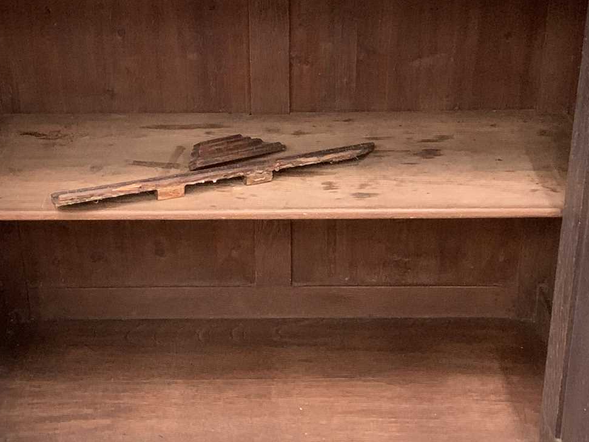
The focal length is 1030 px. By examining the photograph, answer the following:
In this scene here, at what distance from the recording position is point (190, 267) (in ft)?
6.05

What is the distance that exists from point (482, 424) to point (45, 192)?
0.75 meters

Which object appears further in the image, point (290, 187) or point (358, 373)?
point (358, 373)

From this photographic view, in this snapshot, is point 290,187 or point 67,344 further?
point 67,344

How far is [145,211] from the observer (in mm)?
1381

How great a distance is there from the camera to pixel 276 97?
5.56 ft

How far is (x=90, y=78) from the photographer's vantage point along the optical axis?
169cm

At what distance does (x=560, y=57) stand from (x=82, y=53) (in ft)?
2.53

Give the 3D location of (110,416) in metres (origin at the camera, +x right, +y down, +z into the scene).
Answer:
(-0.29, 0.31, 1.60)

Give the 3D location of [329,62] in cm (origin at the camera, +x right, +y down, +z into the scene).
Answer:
(6, -26, 168)

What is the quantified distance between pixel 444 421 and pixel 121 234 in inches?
25.6

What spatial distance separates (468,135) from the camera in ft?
5.27

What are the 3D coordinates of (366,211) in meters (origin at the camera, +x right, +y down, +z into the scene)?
(0.10, -0.01, 1.38)

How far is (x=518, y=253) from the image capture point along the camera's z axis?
1821 millimetres

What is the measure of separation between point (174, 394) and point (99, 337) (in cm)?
23

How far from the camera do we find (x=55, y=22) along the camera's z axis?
5.40ft

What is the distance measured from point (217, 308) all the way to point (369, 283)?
0.28 meters

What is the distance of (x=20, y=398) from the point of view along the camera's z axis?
5.37 ft

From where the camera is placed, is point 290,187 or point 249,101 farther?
point 249,101

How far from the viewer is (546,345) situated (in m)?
1.78

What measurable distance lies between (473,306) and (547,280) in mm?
140
